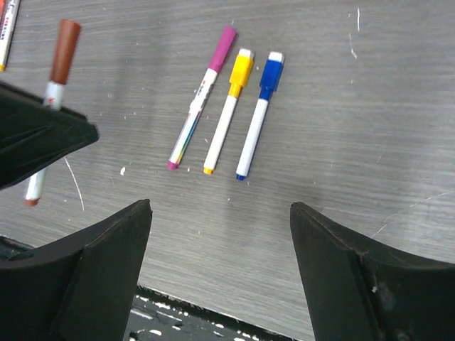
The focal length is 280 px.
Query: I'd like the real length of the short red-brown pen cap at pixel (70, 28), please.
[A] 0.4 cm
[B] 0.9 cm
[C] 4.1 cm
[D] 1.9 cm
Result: C
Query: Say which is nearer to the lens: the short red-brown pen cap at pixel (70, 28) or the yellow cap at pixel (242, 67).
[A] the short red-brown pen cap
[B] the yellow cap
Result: A
